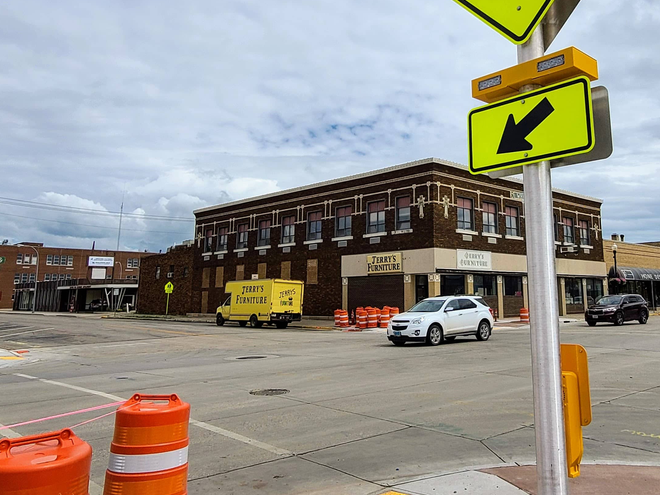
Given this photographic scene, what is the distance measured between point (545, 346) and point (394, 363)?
13.2 m

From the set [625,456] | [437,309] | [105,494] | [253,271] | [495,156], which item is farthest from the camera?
[253,271]

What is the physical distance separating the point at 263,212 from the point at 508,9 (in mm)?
45507

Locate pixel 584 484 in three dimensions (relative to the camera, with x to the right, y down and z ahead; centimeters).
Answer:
(225, 207, 545)

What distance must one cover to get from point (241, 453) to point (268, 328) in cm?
2931

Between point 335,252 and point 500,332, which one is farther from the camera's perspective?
point 335,252

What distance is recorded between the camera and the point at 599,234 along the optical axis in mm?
50378

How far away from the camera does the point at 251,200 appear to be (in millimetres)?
48758

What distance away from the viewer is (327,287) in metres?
41.5

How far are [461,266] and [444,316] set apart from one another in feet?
48.3

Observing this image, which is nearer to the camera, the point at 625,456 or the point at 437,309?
the point at 625,456

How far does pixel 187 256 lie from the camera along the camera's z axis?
5656 cm

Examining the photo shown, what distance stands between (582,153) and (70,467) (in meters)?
2.55

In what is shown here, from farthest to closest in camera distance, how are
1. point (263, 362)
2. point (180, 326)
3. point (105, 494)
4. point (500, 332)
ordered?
point (180, 326)
point (500, 332)
point (263, 362)
point (105, 494)

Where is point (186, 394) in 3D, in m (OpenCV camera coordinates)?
(-2.38, 2.46, 11.45)

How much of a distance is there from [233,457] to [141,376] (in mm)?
7895

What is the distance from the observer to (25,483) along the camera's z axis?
2856 mm

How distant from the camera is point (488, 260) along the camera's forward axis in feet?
125

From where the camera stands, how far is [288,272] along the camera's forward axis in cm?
4477

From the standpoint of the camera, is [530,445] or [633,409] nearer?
[530,445]

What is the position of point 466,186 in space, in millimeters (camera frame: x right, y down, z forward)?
(8588, -3836, 37801)

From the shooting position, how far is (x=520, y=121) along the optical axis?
2.56m

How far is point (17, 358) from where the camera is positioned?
20.8m
